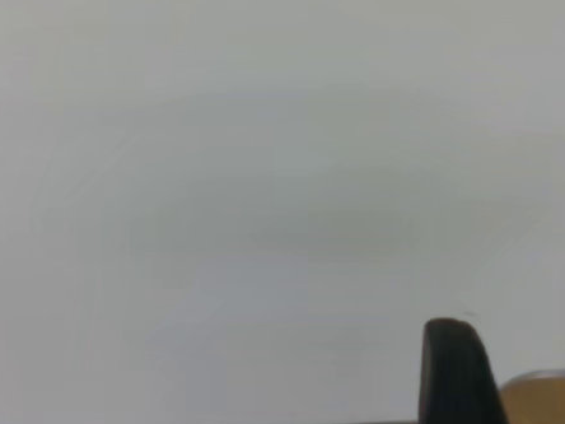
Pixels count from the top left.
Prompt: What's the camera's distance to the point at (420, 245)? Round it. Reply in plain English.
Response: The point at (420, 245) appears at a camera distance of 47cm.

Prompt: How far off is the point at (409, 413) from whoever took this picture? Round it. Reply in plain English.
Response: The point at (409, 413) sits 43cm from the camera.

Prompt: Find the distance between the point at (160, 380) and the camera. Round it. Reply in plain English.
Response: Measured from the camera, the point at (160, 380) is 45cm away.

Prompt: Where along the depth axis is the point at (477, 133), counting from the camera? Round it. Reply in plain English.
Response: The camera is separated from the point at (477, 133) by 50cm.

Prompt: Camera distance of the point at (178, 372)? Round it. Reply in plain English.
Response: The range from the camera to the point at (178, 372) is 45cm.

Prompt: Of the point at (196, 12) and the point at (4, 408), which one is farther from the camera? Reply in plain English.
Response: Between the point at (196, 12) and the point at (4, 408), the one that lies farther from the camera is the point at (196, 12).

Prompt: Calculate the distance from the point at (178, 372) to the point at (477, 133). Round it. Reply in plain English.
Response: The 3D distance between the point at (178, 372) and the point at (477, 133) comes to 24cm.

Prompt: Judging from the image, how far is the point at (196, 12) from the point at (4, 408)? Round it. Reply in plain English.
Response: Between the point at (196, 12) and the point at (4, 408), the distance is 29cm.

